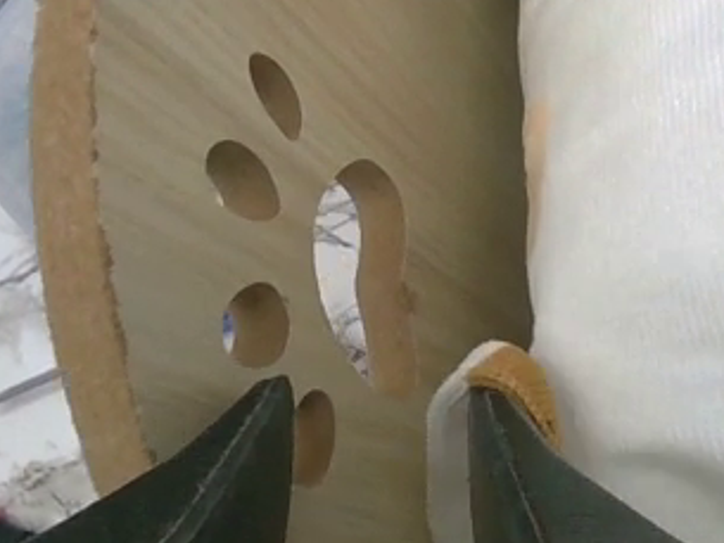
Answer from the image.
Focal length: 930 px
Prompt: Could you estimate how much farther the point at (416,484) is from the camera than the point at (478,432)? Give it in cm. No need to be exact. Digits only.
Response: 5

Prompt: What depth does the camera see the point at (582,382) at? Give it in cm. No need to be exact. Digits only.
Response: 15

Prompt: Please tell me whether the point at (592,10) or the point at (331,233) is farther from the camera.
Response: point at (331,233)

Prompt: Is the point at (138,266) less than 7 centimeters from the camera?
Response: no

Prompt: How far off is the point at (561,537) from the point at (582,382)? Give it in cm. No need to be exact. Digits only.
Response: 7

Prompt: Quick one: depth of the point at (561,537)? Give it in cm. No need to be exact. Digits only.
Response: 8

